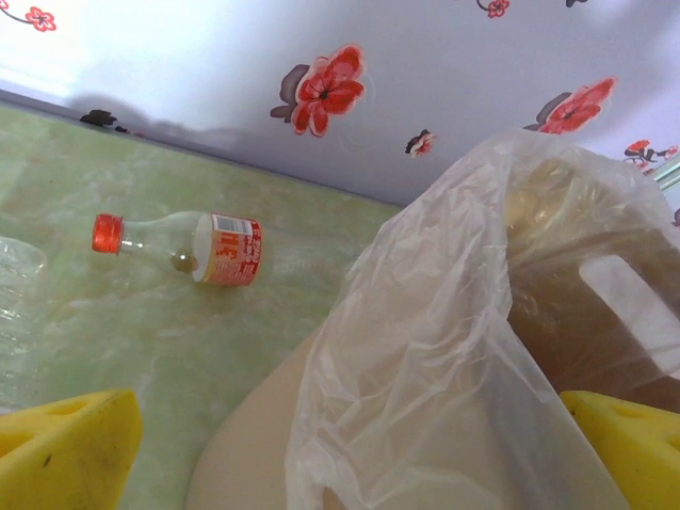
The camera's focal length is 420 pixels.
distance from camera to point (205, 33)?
14.9 inches
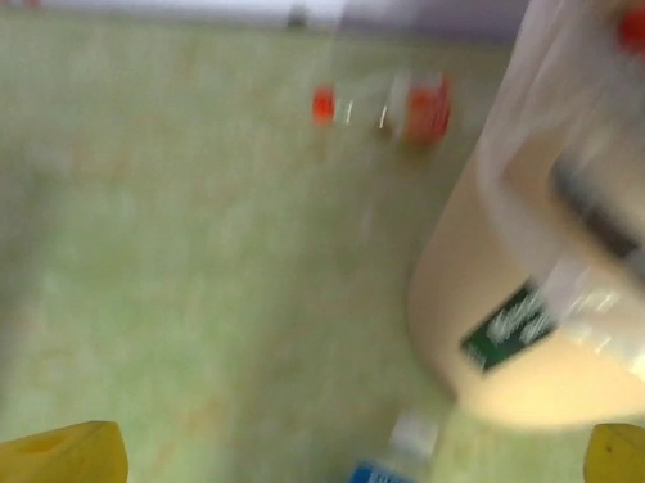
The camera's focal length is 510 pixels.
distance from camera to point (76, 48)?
20.8 inches
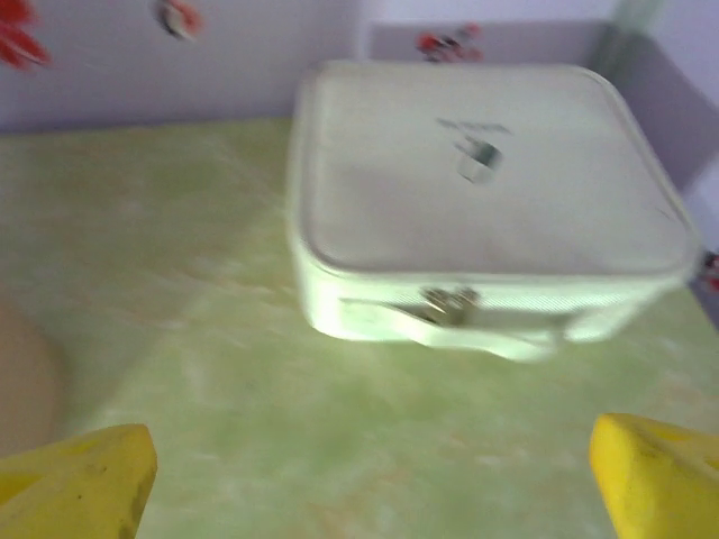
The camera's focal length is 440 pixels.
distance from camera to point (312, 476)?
10.6 inches
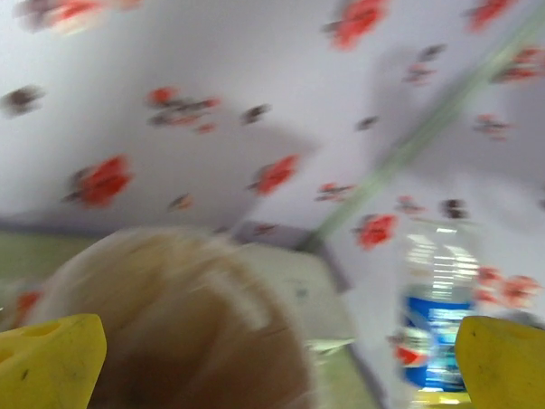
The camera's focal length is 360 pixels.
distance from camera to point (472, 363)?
3.4 inches
